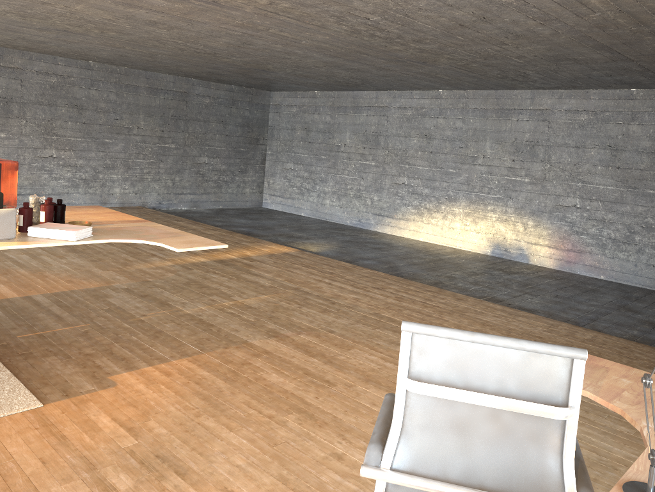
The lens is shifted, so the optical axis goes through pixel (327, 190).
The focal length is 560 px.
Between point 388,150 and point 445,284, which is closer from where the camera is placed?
point 445,284

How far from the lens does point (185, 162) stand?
36.9ft

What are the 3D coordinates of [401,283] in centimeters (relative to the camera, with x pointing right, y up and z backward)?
(81, -101, -620)

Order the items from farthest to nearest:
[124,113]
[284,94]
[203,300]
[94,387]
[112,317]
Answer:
1. [284,94]
2. [124,113]
3. [203,300]
4. [112,317]
5. [94,387]

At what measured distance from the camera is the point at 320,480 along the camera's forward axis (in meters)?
2.44

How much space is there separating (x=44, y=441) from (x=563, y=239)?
7.32 meters

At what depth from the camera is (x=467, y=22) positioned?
4.54 m

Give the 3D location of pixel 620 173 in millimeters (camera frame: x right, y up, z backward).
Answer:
(3964, 231, -7631)

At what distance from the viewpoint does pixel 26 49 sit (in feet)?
28.6

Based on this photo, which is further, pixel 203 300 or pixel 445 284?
pixel 445 284

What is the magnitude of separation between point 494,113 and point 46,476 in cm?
796

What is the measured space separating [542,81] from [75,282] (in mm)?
6125

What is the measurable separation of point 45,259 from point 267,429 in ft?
13.4

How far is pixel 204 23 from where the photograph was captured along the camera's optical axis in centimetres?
550

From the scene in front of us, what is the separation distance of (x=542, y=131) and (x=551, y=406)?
7645 millimetres

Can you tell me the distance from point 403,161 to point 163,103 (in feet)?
15.3

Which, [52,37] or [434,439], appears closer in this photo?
[434,439]

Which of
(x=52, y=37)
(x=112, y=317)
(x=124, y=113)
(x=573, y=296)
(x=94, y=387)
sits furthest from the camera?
(x=124, y=113)

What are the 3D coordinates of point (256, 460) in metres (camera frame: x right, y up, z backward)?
(-0.32, -1.22, -2.55)

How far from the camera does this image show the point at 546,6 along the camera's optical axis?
389 cm

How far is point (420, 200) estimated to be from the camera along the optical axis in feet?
32.3

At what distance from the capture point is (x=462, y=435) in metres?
1.42

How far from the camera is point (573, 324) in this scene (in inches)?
215
